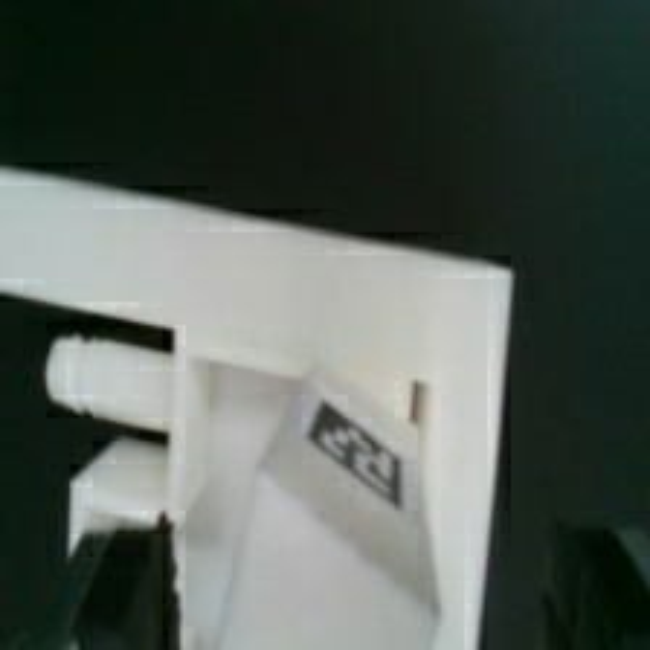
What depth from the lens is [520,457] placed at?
6.35 inches

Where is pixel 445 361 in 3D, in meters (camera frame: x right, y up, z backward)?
(0.033, -0.007, -0.131)

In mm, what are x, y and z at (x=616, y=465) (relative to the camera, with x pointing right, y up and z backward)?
(99, -28, -159)

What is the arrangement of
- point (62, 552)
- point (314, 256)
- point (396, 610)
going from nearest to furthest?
1. point (396, 610)
2. point (314, 256)
3. point (62, 552)

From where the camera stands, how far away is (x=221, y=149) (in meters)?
0.160

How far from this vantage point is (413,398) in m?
0.137

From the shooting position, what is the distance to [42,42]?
16.1cm

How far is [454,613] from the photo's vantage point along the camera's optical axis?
136 mm

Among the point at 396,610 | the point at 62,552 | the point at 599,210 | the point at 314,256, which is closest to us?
the point at 396,610

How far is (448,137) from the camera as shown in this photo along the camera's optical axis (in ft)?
0.509

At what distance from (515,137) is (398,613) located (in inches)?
4.51

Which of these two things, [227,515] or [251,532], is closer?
[251,532]

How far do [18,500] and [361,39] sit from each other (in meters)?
0.159

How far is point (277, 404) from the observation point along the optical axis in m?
0.165

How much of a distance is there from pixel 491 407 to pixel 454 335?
0.016m

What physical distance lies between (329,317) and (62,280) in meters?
0.080

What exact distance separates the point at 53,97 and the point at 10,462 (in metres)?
0.079

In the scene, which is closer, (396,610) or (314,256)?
(396,610)

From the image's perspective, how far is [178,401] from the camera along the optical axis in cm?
14.0

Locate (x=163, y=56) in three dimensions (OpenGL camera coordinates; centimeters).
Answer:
(-5.7, 5.1, -15.9)

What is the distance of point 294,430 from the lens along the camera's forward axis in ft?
0.294

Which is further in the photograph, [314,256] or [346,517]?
[314,256]
